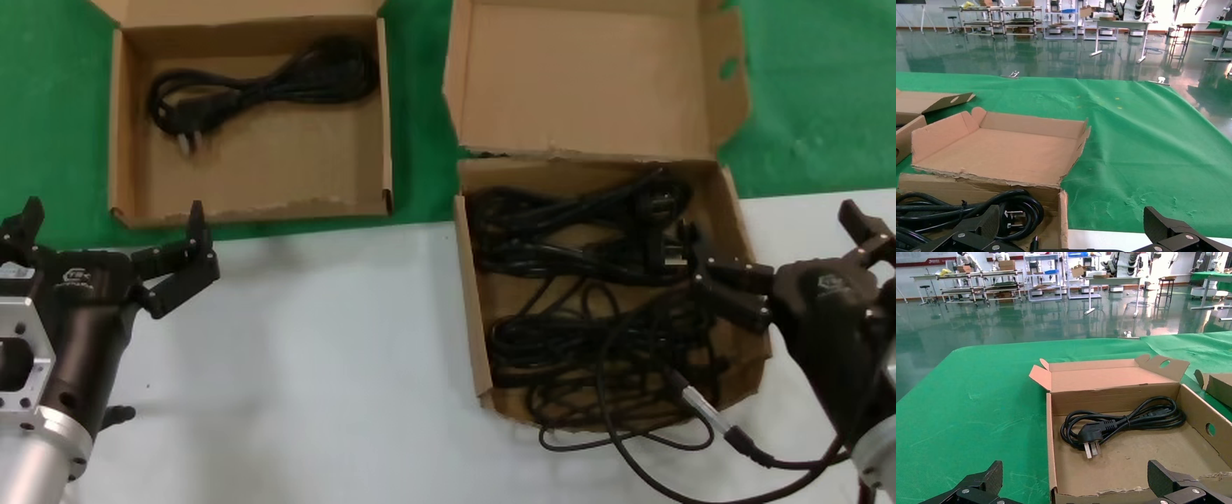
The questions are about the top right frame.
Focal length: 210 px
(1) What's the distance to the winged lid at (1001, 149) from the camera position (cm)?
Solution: It's about 36.1 cm away.
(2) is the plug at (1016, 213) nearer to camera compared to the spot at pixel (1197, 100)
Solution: yes
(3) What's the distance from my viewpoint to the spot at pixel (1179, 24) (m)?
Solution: The depth is 3.767 m.
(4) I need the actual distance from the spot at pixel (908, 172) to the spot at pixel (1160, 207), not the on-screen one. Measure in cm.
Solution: 40.1 cm or so.
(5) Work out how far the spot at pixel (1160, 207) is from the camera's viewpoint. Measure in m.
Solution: The spot at pixel (1160, 207) sits about 0.283 m away.
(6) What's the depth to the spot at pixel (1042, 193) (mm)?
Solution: Approximately 264 mm.
